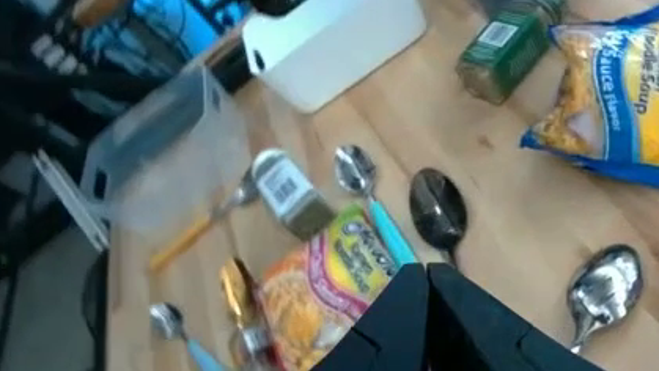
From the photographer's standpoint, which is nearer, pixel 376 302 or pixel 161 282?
pixel 376 302

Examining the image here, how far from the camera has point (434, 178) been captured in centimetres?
40.5

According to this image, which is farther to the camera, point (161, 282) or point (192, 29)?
point (192, 29)

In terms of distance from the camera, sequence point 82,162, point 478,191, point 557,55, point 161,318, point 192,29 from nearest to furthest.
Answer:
point 478,191 → point 557,55 → point 161,318 → point 82,162 → point 192,29

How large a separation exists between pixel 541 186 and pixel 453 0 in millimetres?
288

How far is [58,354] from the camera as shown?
221.9cm

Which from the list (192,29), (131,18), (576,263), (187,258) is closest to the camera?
(576,263)

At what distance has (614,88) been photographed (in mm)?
327

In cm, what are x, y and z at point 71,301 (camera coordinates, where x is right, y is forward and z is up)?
(-115.1, 241.6, -52.3)

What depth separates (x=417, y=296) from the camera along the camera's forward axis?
8.6 cm

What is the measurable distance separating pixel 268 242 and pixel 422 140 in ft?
0.599

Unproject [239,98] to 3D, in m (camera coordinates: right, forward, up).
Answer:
(-0.121, 0.729, 0.120)

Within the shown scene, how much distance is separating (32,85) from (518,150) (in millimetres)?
585

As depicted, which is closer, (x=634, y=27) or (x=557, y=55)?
(x=634, y=27)

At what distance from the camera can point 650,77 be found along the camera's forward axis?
321mm

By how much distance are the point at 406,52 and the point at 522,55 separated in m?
0.164

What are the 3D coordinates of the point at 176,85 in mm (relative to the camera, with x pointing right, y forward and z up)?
(-192, 682, 126)

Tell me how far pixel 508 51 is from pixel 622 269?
0.207m

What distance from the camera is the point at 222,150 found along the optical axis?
0.605m

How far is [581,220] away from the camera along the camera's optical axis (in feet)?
1.114

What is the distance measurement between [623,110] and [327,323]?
0.804 feet

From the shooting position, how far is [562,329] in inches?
12.06

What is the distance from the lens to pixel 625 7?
16.63 inches
